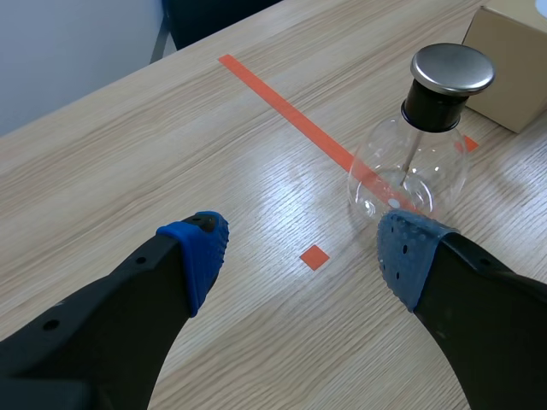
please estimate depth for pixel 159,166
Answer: around 38.4 cm
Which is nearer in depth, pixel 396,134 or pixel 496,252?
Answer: pixel 396,134
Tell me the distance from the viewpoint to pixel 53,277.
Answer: around 32.2 cm
